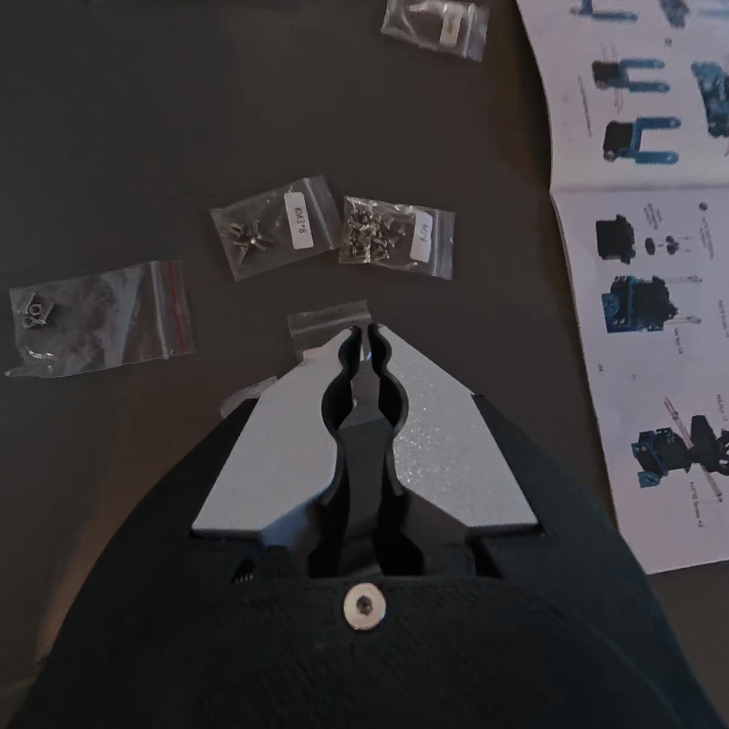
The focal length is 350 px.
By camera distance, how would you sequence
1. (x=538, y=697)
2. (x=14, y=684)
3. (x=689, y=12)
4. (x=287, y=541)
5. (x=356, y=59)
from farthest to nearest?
1. (x=689, y=12)
2. (x=356, y=59)
3. (x=14, y=684)
4. (x=287, y=541)
5. (x=538, y=697)

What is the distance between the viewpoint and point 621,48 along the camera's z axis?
0.21 metres

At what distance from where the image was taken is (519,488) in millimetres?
71

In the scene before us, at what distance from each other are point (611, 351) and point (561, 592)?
178 mm

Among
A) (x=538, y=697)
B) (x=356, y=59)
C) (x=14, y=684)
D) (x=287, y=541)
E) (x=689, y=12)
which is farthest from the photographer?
(x=689, y=12)

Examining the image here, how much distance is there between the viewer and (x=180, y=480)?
0.07 m

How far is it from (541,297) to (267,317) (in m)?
0.15

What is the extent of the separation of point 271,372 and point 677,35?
331 mm

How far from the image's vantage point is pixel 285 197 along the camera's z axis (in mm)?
185

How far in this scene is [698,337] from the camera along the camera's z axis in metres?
0.20

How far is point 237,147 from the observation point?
0.19 metres

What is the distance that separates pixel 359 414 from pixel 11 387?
0.507ft

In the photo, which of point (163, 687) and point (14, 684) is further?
point (14, 684)

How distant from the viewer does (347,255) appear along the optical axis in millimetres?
184

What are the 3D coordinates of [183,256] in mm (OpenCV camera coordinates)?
(-89, -54, 176)

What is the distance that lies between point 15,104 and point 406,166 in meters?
0.20

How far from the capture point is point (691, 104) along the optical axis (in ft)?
0.69

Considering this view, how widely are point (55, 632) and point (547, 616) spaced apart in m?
0.19

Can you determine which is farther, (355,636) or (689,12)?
(689,12)

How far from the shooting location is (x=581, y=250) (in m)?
0.20

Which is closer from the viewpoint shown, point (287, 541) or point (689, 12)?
point (287, 541)

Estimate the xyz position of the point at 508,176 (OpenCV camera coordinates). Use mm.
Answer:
(84, -110, 203)

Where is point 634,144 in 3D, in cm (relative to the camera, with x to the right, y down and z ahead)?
(15.9, -13.0, 20.4)
